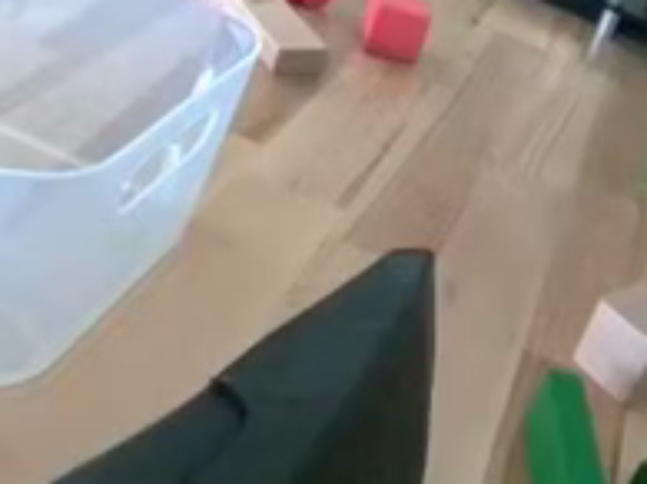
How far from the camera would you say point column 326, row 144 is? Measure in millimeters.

504 millimeters

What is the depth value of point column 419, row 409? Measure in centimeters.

9.8 centimeters

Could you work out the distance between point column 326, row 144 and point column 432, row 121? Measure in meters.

0.074 meters

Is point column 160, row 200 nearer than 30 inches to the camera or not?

yes

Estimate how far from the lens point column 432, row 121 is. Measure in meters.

0.551 meters

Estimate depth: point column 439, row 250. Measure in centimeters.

45.7 centimeters

